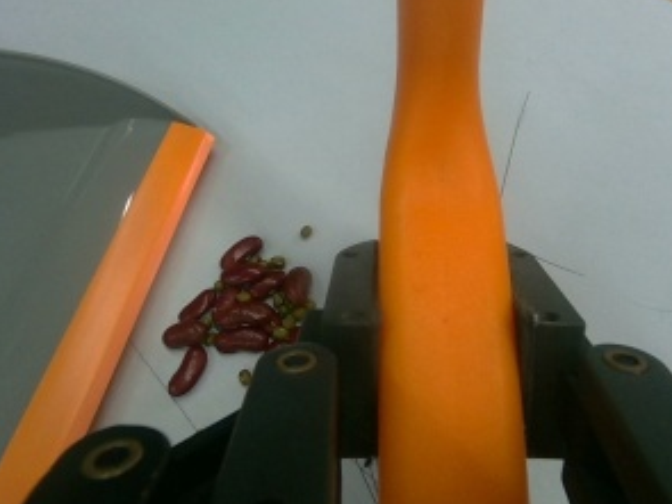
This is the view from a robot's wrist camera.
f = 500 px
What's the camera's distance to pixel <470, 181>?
Pixel <470, 181> sits about 9.5 cm away.

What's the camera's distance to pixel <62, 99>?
Pixel <62, 99> sits about 21.3 cm away.

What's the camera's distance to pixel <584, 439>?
Pixel <584, 439> sits about 6.8 cm away.

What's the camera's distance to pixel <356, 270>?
Pixel <356, 270> sits about 9.6 cm away.

